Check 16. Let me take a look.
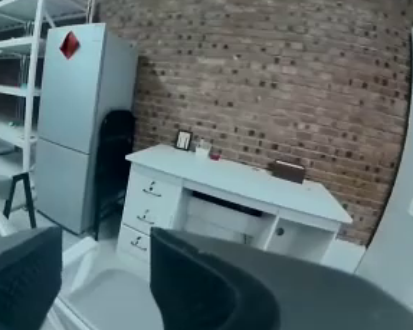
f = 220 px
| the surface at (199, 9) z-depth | 4.7 ft |
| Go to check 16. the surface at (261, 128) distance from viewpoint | 5.3 ft |
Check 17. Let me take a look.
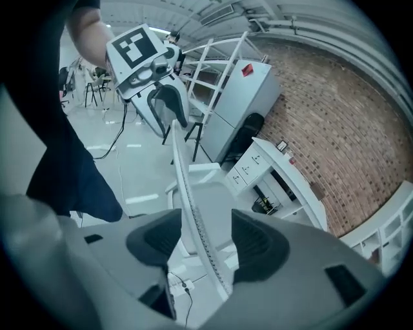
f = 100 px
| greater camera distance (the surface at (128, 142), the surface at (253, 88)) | the surface at (128, 142) |
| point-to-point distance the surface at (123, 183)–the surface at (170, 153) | 2.4 ft |
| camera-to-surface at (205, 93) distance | 7.6 ft |
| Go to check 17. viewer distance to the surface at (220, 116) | 4.1 ft |
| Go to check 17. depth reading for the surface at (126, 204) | 2.2 ft |
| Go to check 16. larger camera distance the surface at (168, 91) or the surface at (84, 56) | the surface at (168, 91) |
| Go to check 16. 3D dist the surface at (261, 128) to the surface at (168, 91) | 2.4 ft |
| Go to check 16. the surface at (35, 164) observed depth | 4.2 ft |
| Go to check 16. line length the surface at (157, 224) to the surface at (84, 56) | 3.7 ft |
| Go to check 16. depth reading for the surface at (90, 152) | 4.0 ft |
